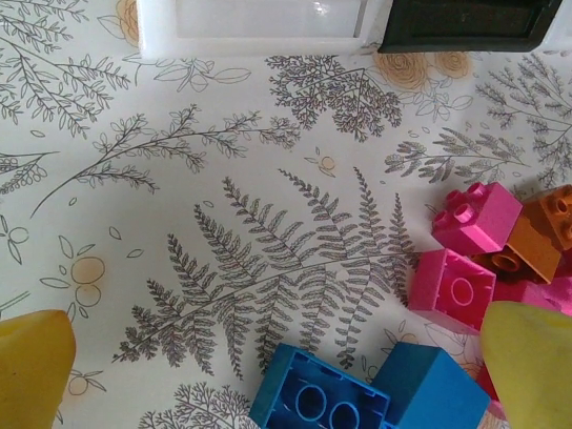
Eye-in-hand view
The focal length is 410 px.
**Question:** Would going 0.7 inches forward take the gripper's fingertips beyond the small blue plastic lego brick at x=303, y=392?
**Answer:** No.

**Question:** In the wrist camera image, which vertical direction is the bright pink brick at x=476, y=221 from the small blue plastic lego brick at x=303, y=392? Reply with down or up.
**Answer:** Up.

**Question:** Seen in this image, does the gripper lie left or right of the small blue plastic lego brick at x=303, y=392?
**Answer:** Left.

**Question:** In the frame, is the bright pink brick at x=476, y=221 right or left of the jaws?
**Answer:** Right.

